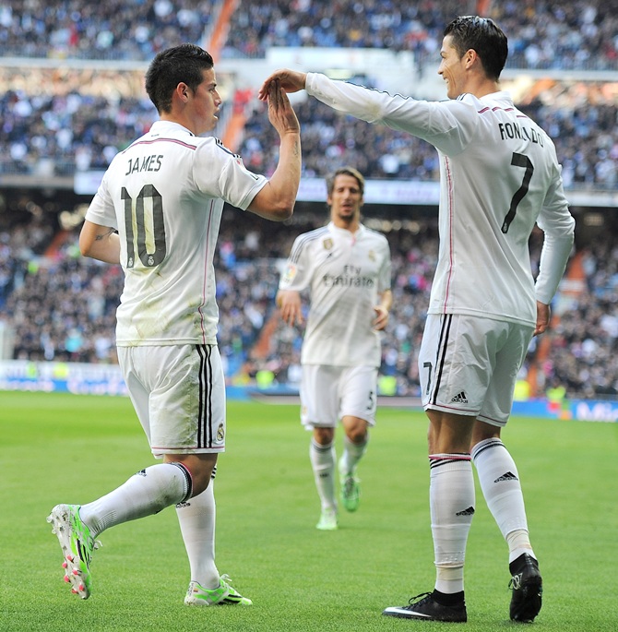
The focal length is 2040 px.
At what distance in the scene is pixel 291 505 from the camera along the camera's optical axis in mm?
18266

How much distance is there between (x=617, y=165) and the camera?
68.9 metres

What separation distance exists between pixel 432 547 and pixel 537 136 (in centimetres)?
521

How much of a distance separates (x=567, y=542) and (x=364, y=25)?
65816 mm

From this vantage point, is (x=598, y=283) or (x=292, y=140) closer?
(x=292, y=140)

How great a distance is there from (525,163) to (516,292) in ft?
1.88

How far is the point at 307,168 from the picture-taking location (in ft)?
234

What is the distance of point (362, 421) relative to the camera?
53.8 ft

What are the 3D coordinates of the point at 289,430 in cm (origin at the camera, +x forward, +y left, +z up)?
(3778, 37, -212)

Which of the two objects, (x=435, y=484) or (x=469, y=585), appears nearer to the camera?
(x=435, y=484)

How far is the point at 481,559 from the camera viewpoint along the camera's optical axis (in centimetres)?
1295

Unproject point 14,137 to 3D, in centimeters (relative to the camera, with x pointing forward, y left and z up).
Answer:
(7637, 1102, 665)

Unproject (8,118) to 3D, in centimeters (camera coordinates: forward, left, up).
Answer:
(7712, 1133, 745)

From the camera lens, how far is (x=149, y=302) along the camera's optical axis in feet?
28.4

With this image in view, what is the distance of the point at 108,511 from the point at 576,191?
6097 centimetres

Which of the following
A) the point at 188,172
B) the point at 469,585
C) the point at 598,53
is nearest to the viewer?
the point at 188,172

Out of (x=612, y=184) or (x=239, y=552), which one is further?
(x=612, y=184)

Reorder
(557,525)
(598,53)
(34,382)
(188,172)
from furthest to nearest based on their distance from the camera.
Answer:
1. (598,53)
2. (34,382)
3. (557,525)
4. (188,172)

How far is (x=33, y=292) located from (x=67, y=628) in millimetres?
62771

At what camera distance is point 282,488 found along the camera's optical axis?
67.7 ft

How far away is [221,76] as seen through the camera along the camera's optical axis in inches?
3105

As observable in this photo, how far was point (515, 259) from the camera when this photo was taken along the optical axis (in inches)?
360

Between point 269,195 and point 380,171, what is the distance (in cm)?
6249
